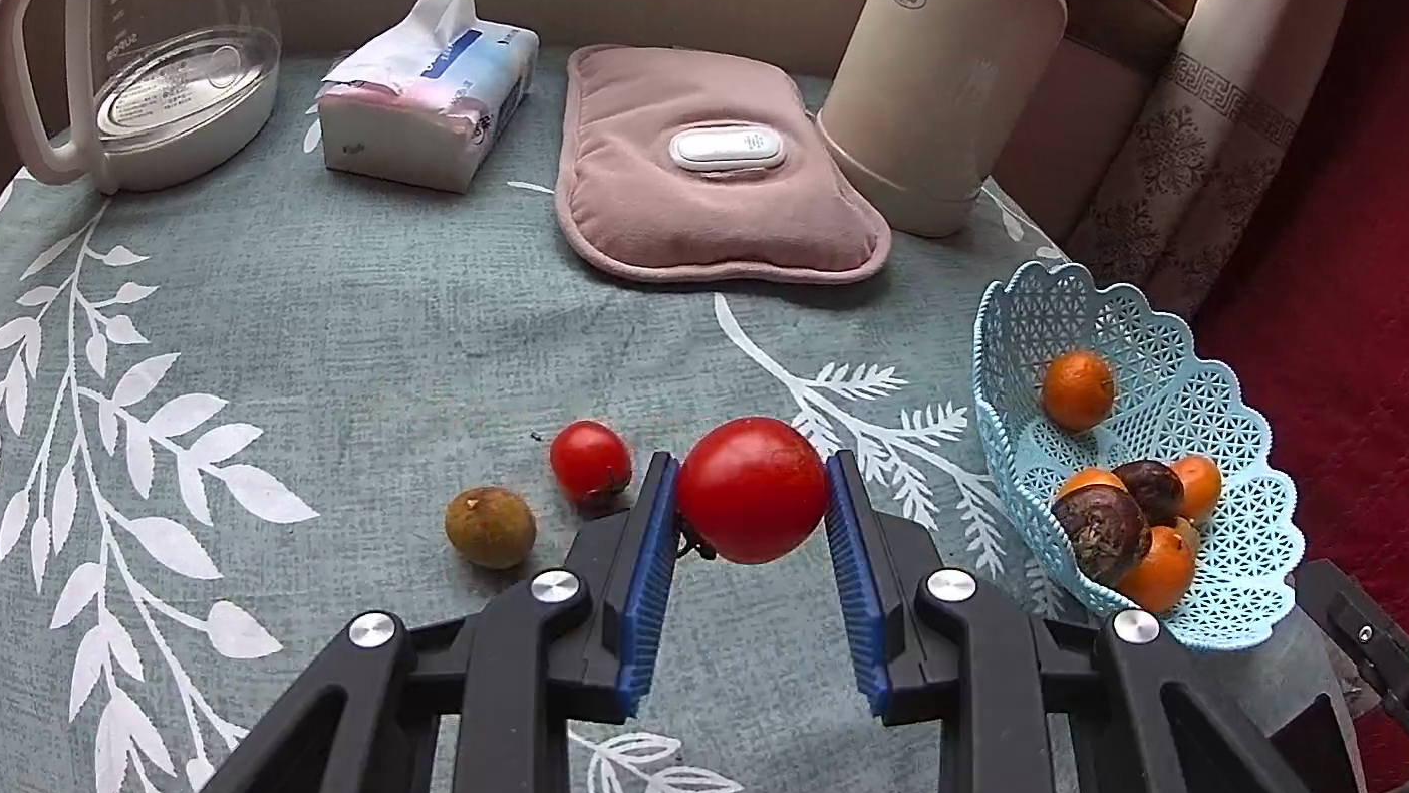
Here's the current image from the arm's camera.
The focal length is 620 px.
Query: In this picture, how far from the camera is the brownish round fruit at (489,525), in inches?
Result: 6 inches
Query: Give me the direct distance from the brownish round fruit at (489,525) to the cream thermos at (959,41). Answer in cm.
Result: 33 centimeters
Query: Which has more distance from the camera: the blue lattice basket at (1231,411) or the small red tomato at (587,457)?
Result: the blue lattice basket
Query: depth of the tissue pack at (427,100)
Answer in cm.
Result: 26 centimeters
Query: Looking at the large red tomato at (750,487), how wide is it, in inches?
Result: 1 inch
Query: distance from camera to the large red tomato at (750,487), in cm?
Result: 11 centimeters
